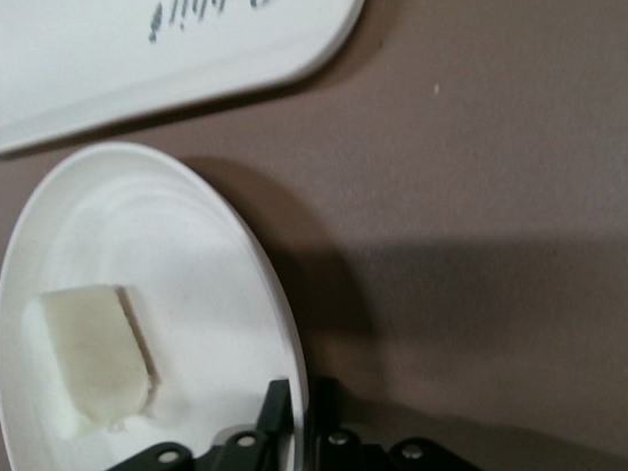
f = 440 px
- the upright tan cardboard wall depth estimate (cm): No upright tan cardboard wall in view.
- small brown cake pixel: Not in frame.
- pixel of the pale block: <89, 356>
